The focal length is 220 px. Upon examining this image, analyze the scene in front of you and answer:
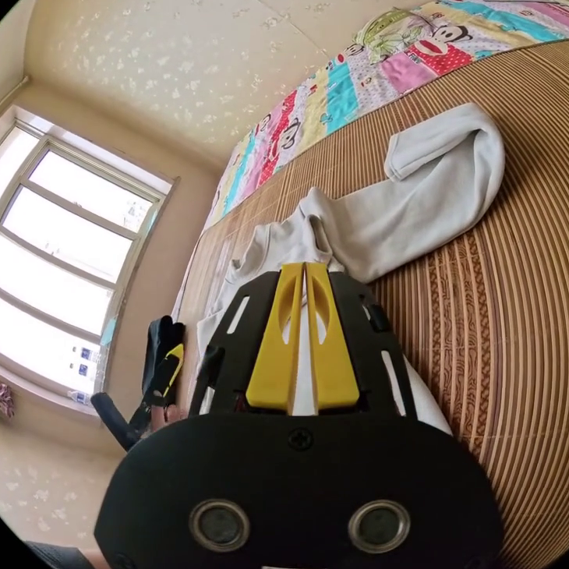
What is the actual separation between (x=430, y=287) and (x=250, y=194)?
2.627 feet

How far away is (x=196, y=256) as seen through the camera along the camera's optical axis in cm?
118.4

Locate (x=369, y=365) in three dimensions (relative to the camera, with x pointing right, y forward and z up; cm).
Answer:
(2.8, 6.7, -2.8)

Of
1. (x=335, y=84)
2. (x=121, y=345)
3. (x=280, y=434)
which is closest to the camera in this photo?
(x=280, y=434)

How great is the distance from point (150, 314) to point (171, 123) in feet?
5.18

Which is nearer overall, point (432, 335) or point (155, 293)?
point (432, 335)

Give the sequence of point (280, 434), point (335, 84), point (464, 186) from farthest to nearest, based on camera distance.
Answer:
point (335, 84)
point (464, 186)
point (280, 434)

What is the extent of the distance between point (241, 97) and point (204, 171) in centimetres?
85.6

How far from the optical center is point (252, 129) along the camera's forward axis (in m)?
1.38

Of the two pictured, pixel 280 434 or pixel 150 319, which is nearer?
pixel 280 434

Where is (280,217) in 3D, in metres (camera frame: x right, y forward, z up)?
(-0.013, 0.578, 0.184)

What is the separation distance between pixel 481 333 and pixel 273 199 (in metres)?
0.63

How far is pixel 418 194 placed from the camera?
23.8 centimetres

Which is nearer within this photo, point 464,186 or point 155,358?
point 464,186

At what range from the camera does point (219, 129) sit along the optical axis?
1.45 metres

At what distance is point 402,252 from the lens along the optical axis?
25.9 cm

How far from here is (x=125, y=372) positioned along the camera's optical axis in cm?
131.5

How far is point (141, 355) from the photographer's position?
140.3cm

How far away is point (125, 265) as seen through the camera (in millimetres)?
1575

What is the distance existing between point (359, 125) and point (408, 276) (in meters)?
0.44

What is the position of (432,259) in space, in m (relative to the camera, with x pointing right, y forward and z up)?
(0.191, 0.238, 0.030)

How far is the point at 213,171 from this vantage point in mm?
1894

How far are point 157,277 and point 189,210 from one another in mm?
640
